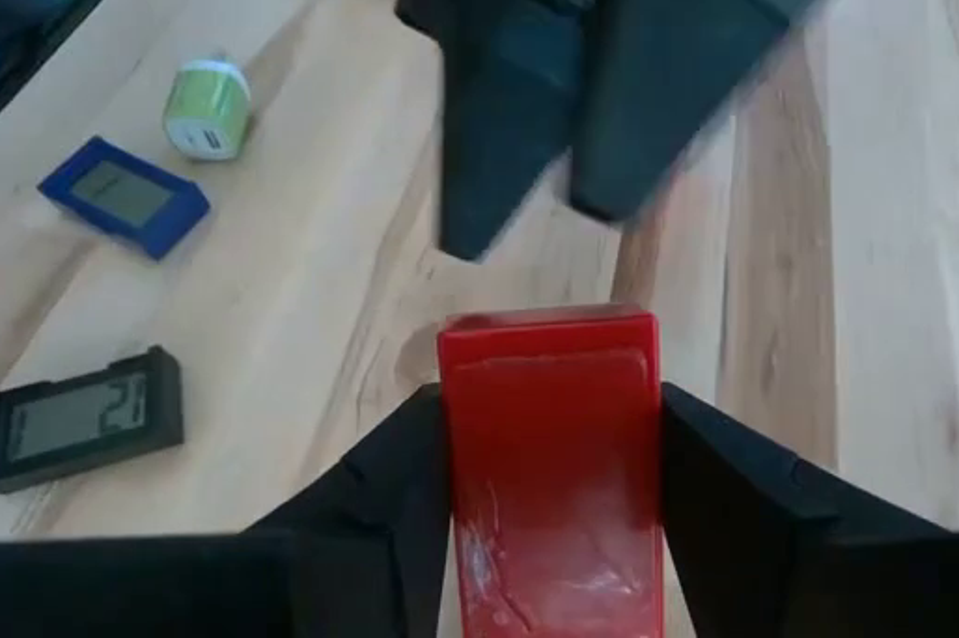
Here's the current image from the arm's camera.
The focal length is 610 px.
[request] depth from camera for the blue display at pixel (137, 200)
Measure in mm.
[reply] Around 259 millimetres.
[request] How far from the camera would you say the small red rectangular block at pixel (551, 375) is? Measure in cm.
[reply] Around 9.4 centimetres.
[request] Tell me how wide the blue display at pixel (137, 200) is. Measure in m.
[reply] Around 0.035 metres.
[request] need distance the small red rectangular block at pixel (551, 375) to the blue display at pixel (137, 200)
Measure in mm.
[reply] Around 239 millimetres.
